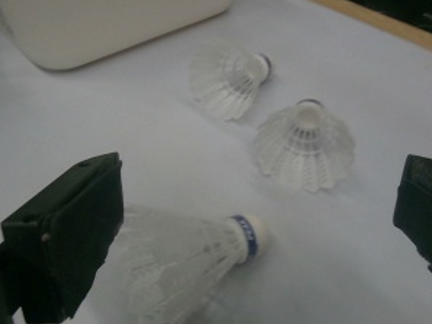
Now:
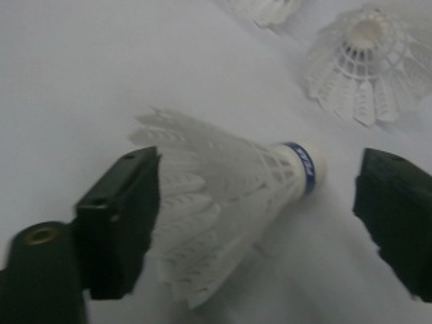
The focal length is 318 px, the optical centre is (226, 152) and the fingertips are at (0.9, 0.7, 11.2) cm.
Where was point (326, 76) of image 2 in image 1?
[277, 155]
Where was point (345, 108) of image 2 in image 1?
[294, 180]
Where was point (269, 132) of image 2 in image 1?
[231, 206]
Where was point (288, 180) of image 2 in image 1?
[233, 245]
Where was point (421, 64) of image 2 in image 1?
[344, 142]
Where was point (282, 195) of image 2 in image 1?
[228, 257]
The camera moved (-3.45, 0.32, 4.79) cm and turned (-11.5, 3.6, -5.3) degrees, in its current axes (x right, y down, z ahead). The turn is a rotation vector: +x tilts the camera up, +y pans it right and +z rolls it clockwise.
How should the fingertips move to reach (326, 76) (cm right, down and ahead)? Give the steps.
In image 1: (277, 155)
Lens distortion: small
Without the rotation = (277, 155) rotated by (11.5, -3.6, 5.3) degrees = (260, 95)
Disparity in x = 260 - 326 = -66 px
Pixels from centre = 260 - 226 = 34 px
Depth = (focal length * move right - pixels from centre * move ahead) / disparity = (318 * (-3.45) - 34 * 4.79) / (-66) = (-1097.1 - 162.86) / (-66) = -1259.96 / (-66) = 19.1 cm
Right of the camera = (x - centre x) * depth / focal length = (326 - 226) * 19.1 / 318 = 6.0 cm
Down from the camera = (y - centre y) * depth / focal length = (76 - 152) * 19.1 / 318 = -4.6 cm
From the fingertips = (right, down, depth) - fingertips = (6.0, -4.6, 19.1) - (0.9, 0.7, 11.2) = (5.1, -5.3, 7.9) cm
Between the fingers? no
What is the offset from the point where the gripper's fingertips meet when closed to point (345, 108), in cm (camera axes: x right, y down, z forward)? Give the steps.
In image 1: (294, 180)
Lens distortion: small
Without the rotation = (294, 180) rotated by (11.5, -3.6, 5.3) degrees = (273, 121)
Disparity in x = 273 - 345 = -72 px
Pixels from centre = 273 - 226 = 47 px
Depth = (focal length * move right - pixels from centre * move ahead) / disparity = (318 * (-3.45) - 47 * 4.79) / (-72) = (-1097.1 - 225.13) / (-72) = -1322.23 / (-72) = 18.4 cm
Right of the camera = (x - centre x) * depth / focal length = (345 - 226) * 18.4 / 318 = 6.9 cm
Down from the camera = (y - centre y) * depth / focal length = (108 - 152) * 18.4 / 318 = -2.5 cm
From the fingertips = (right, down, depth) - fingertips = (6.9, -2.5, 18.4) - (0.9, 0.7, 11.2) = (6.0, -3.2, 7.2) cm
Between the fingers? no
